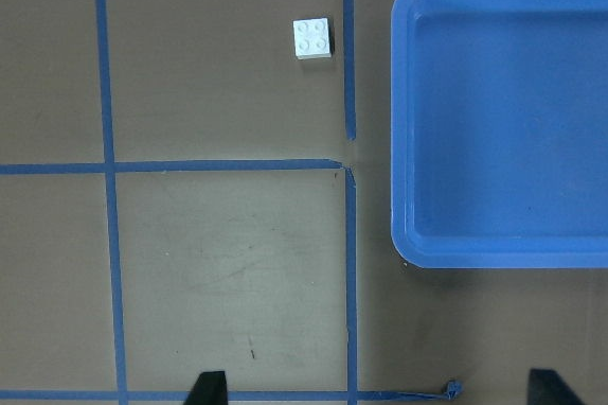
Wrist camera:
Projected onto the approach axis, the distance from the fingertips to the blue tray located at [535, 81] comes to 33.2 centimeters.
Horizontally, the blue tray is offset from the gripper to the right.
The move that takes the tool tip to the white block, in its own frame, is 4.3 centimeters left, 18.0 centimeters up and 32.7 centimeters forward.
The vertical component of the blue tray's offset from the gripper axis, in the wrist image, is 13.5 centimeters up.
